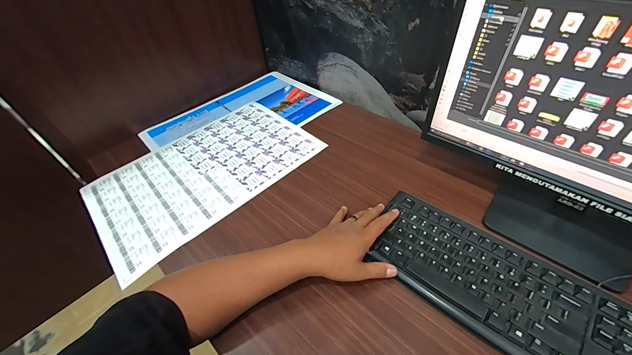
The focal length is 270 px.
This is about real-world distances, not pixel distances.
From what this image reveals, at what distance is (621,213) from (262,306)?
519 millimetres

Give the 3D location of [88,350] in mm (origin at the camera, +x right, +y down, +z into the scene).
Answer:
(-228, 173, 272)

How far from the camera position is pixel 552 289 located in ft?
1.198

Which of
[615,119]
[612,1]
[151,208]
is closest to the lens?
[612,1]

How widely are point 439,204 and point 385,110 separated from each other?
328 millimetres

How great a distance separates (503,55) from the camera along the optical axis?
1.201ft

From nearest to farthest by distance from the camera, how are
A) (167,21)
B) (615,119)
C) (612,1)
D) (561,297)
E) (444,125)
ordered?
(612,1), (615,119), (561,297), (444,125), (167,21)

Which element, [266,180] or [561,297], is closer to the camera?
[561,297]

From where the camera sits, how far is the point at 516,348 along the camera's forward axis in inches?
12.99

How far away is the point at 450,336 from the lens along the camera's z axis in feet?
1.151

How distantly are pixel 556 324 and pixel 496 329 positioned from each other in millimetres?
73

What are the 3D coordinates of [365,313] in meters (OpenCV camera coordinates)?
(0.070, 0.193, 0.385)

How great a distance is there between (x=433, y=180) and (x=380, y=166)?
0.110 meters

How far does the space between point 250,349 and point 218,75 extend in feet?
2.510

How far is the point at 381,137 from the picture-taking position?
66.5 centimetres

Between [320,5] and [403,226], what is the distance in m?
0.572

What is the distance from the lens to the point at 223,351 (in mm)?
368

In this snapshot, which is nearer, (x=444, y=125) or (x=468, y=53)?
(x=468, y=53)

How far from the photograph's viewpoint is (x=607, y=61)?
302mm

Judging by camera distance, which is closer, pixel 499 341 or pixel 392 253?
pixel 499 341

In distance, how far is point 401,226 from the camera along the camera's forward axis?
0.459 meters

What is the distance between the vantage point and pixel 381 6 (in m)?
0.575

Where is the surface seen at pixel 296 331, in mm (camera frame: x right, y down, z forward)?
(-28, 215, 378)
